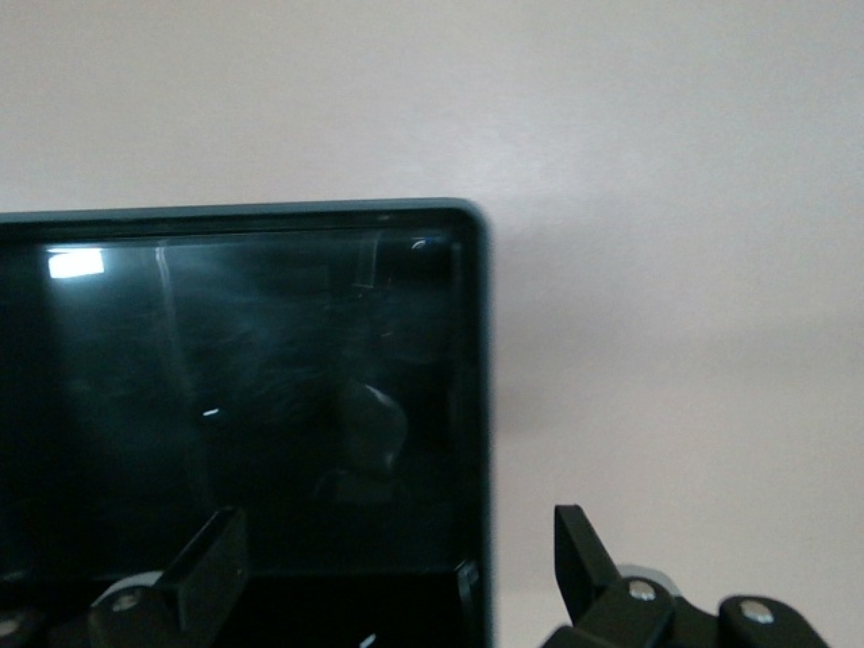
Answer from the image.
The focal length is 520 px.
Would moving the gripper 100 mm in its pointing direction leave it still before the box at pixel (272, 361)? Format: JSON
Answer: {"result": true}
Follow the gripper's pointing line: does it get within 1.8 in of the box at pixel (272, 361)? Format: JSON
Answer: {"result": false}
